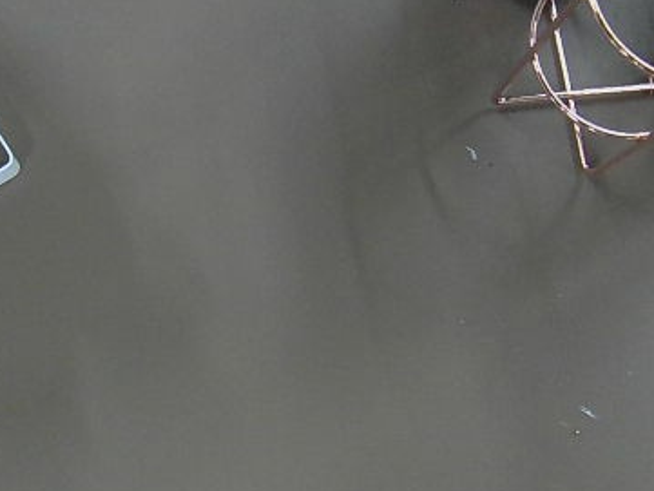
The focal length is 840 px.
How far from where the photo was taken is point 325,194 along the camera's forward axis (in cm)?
42.4

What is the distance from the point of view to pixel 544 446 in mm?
412

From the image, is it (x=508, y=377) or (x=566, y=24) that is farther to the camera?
(x=566, y=24)

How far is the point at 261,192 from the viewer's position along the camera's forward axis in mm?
419

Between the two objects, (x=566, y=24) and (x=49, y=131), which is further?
(x=566, y=24)

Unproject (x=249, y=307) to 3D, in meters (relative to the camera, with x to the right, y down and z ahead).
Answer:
(-0.038, 0.030, 0.407)

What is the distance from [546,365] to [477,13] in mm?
187

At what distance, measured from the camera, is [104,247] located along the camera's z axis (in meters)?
0.403

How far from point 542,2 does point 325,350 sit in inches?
7.44

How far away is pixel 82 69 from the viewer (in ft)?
1.377

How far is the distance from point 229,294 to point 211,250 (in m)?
0.023

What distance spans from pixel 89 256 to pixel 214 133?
87 millimetres

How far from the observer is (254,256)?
41.2 cm

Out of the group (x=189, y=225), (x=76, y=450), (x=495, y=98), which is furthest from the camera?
(x=495, y=98)

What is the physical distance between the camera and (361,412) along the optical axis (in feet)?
1.323

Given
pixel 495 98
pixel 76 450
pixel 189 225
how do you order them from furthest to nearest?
pixel 495 98 > pixel 189 225 > pixel 76 450

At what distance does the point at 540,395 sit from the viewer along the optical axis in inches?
16.43

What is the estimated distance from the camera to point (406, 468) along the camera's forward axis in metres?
0.401

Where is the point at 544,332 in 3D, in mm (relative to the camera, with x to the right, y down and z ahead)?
(108, 44, 425)

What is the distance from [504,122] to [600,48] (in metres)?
0.069

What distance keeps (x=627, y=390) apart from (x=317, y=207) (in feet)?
0.585

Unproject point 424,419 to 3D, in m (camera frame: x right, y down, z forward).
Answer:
(0.047, 0.084, 0.407)
